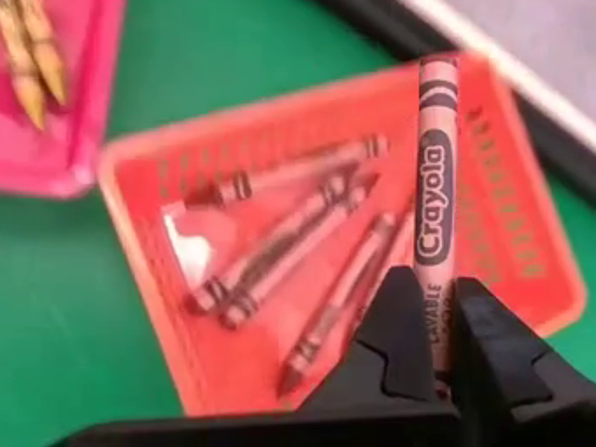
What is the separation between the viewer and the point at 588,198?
279mm

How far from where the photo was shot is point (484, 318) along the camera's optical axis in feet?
0.274

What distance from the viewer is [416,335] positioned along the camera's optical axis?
7.8 centimetres

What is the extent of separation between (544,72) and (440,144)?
1.302 meters

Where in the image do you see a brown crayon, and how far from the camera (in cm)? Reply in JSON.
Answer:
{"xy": [432, 169], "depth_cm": 11.3}

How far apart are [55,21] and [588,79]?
52.51 inches

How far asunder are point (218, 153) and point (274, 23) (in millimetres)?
89

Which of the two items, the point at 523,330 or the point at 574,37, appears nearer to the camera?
the point at 523,330

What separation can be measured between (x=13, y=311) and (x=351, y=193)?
0.136 m

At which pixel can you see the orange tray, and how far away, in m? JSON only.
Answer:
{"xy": [507, 214], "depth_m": 0.226}

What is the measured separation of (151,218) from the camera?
0.738 ft

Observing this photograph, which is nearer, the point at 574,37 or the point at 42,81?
the point at 42,81

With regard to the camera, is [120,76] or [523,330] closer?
[523,330]

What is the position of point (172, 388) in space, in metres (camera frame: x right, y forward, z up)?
(-0.046, 0.225, -0.062)

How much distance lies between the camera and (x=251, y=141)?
0.676ft

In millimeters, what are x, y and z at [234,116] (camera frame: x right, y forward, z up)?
(-20, 190, 35)

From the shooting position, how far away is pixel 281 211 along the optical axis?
24.5 cm

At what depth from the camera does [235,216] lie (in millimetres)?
240

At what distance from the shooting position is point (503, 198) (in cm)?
22.4
